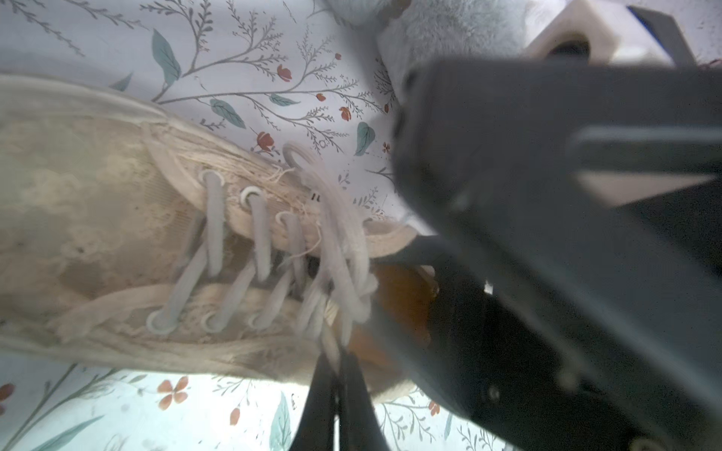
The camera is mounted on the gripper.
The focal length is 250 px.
nearest pick (pixel 346,392, the shoe at 117,218): Pixel 346,392
pixel 162,136 depth estimate: 0.126 m
pixel 46,59 depth (from camera): 0.113 m
pixel 244,382 depth (from camera): 0.143 m
